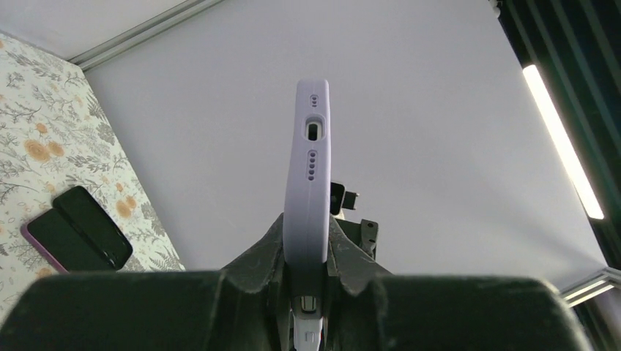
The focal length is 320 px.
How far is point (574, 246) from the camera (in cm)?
77.7
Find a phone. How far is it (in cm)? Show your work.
Pixel: (80, 210)
Opposite edges: (64, 192), (128, 258)
Apparent span = sqrt((128 - 64)^2 + (258 - 192)^2) = 92 px
Real span: about 15.2 cm
Depth = focal length * real span / apparent span = 320 * 15.2 / 92 = 52.9 cm
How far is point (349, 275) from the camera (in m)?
0.075
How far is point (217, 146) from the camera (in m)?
0.769
